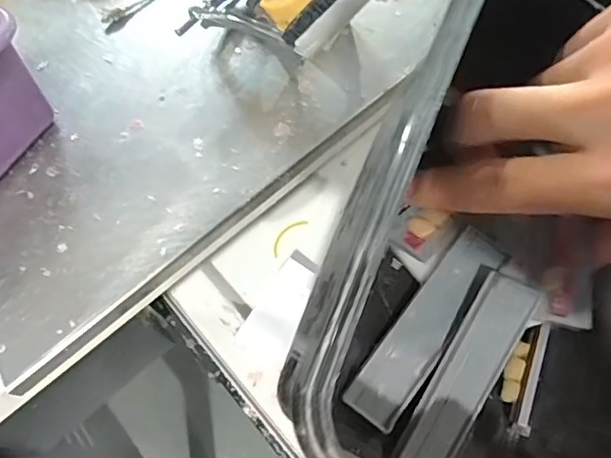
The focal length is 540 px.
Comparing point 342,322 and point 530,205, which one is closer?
point 342,322

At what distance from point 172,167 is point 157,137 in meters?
0.022

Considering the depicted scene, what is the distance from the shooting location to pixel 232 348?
38.8 centimetres

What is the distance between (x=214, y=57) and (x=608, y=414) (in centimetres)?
26.4

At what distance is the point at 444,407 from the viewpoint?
0.204 metres

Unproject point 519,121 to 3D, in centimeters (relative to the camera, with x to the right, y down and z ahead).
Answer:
(6.8, -3.4, 17.1)

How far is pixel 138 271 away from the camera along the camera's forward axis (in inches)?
10.69

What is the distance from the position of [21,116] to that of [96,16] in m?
0.093

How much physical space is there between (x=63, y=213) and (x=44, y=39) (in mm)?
125

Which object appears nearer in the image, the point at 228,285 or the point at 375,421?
the point at 375,421

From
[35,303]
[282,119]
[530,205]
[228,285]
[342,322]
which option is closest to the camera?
[342,322]

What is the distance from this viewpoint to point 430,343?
0.211 m

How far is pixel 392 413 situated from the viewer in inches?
8.06

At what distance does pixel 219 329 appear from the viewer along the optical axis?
0.396 metres

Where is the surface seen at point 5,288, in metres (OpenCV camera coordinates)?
(-0.149, 0.030, 0.269)

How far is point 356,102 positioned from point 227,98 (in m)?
0.073

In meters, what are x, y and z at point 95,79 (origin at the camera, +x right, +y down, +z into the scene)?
(-0.123, -0.087, 0.318)

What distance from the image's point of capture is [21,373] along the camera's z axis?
0.253 meters

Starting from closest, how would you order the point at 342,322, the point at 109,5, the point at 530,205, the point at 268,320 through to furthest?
the point at 342,322, the point at 530,205, the point at 109,5, the point at 268,320

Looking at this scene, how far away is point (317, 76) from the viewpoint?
1.019 feet

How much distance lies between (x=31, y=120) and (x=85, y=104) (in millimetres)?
33

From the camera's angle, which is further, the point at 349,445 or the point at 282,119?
the point at 282,119

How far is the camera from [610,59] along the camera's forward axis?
163mm
